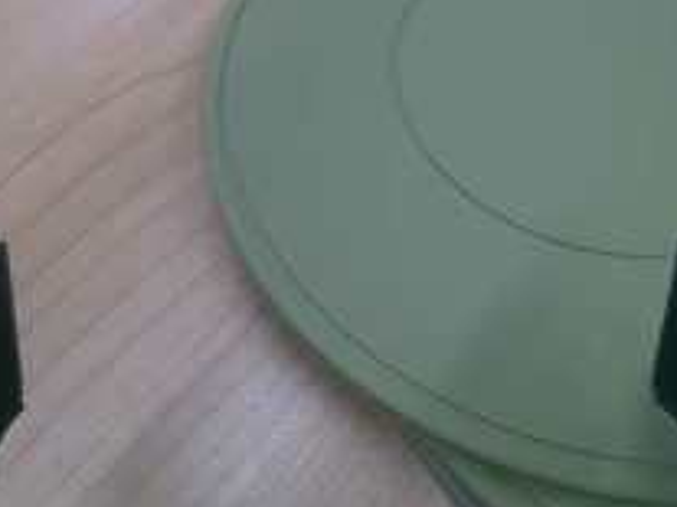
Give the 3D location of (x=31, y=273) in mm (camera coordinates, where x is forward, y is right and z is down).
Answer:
(139, -63, 4)

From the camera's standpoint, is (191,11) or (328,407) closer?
(328,407)

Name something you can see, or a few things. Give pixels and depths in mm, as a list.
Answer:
- top plate (547, 132): 140 mm

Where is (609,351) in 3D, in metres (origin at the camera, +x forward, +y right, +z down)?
(0.120, 0.043, 0.016)

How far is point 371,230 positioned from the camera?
13.0cm

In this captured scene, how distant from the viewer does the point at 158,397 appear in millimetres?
128

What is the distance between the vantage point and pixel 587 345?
120 mm

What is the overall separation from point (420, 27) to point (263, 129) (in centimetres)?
4.1

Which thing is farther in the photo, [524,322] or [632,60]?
[632,60]

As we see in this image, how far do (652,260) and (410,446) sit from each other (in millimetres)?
52

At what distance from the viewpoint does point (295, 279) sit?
0.127m

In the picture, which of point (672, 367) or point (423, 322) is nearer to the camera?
point (672, 367)

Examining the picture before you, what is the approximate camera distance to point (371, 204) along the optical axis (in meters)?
0.133

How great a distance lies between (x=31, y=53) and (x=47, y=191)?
0.042m

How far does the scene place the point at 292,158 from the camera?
0.455 ft

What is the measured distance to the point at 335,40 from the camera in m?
0.152

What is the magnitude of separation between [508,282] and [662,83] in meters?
0.056

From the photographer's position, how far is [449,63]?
0.148 metres
